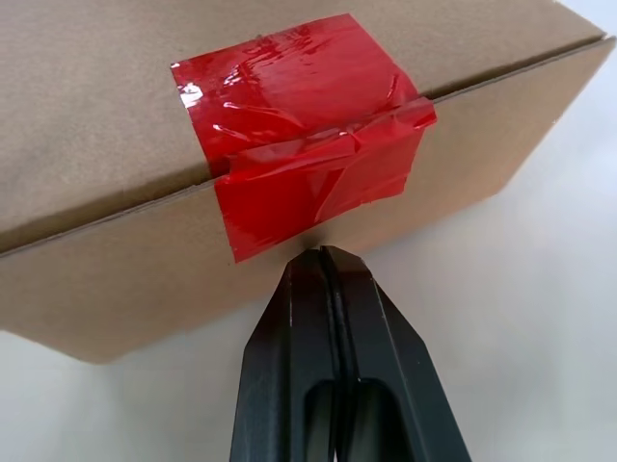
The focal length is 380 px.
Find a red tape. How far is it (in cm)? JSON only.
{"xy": [309, 120], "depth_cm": 6.7}
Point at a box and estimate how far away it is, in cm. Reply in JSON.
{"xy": [117, 260], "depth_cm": 6.7}
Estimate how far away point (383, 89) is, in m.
0.071
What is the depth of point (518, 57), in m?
0.077
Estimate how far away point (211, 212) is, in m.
0.068
